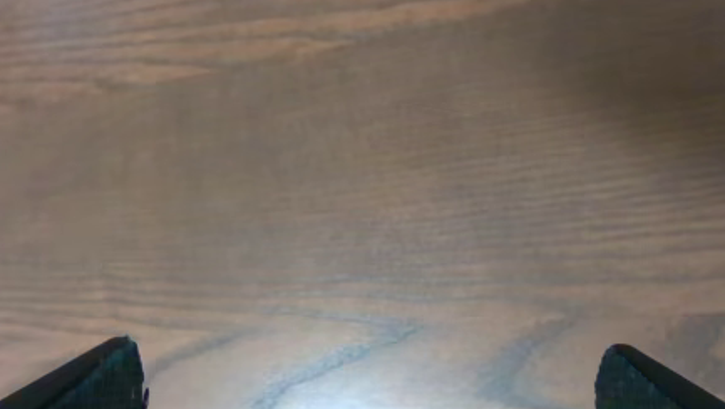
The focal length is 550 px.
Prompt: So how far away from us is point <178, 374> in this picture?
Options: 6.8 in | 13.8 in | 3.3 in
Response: 13.8 in

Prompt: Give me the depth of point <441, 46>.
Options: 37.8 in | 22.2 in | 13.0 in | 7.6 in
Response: 13.0 in

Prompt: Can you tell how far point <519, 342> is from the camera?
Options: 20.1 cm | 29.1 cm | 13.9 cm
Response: 29.1 cm

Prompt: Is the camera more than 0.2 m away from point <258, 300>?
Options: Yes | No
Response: Yes

